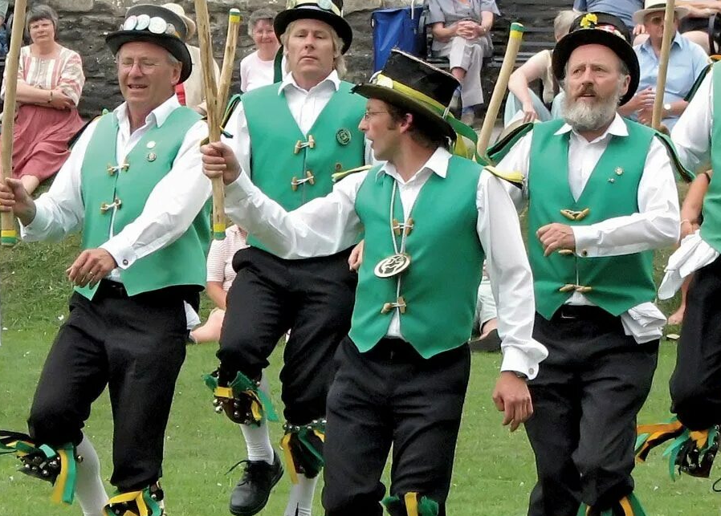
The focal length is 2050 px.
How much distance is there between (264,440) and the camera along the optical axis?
28.2 feet

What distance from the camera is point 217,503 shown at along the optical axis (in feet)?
30.9

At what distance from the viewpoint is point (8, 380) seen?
1201 centimetres

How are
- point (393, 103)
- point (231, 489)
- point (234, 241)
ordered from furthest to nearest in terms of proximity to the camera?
1. point (234, 241)
2. point (231, 489)
3. point (393, 103)

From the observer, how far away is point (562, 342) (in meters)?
7.05

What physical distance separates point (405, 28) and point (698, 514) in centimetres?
740

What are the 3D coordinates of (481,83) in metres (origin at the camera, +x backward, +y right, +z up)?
(-16.41, 0.96, 1.39)

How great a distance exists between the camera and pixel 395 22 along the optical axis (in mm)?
15864

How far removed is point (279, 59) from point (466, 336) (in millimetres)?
2335

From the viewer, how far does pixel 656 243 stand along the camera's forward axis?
6.95 m

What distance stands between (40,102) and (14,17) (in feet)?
25.3

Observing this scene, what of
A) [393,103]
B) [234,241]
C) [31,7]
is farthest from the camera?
[31,7]

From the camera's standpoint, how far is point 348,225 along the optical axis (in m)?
6.83

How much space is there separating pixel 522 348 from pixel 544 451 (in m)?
0.72

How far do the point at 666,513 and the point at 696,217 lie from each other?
1328mm

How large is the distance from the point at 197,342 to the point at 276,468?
423 centimetres

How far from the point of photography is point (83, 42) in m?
18.0

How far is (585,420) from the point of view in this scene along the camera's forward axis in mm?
6963

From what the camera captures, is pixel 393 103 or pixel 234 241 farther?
pixel 234 241

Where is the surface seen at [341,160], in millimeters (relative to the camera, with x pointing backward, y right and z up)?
(-8190, -75, 387)

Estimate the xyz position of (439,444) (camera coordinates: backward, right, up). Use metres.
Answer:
(-6.42, 0.25, -0.59)

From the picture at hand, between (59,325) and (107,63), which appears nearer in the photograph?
(59,325)

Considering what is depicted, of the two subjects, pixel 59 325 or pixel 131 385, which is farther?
pixel 59 325
